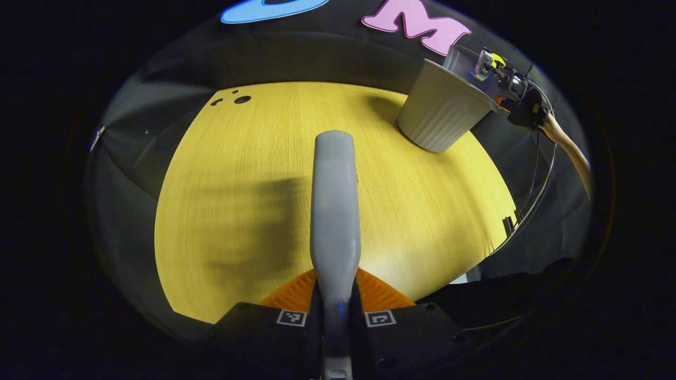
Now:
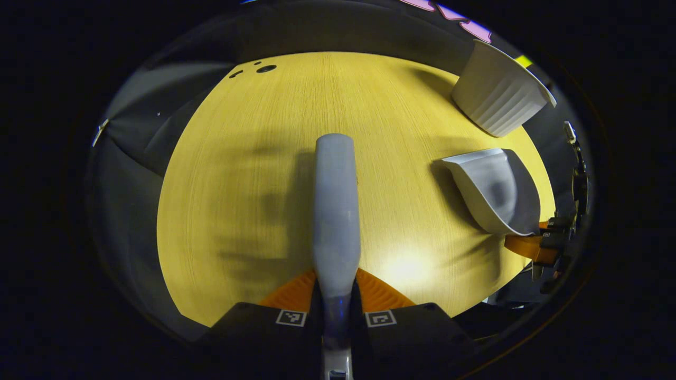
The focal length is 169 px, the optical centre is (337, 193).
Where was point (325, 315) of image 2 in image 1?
on the gripper
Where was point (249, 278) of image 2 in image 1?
[238, 275]
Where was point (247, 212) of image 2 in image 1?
[234, 223]
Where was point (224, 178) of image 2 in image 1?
[214, 196]
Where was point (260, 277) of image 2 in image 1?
[247, 273]
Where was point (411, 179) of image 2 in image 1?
hidden
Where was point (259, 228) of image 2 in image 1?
[244, 234]
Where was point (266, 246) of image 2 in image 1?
[250, 248]
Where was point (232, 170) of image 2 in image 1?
[220, 190]
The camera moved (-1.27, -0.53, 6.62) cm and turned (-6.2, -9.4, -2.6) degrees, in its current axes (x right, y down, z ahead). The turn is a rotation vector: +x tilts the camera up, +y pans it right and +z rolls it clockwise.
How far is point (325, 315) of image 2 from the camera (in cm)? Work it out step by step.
Same point in image 1: it moves with the camera, so can't triangulate
Depth by eye ≈ 8.8 cm
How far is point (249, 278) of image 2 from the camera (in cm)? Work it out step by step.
Same point in image 1: (238, 275)
Lens distortion: too large to triangulate
Depth by eye ≈ 14.9 cm
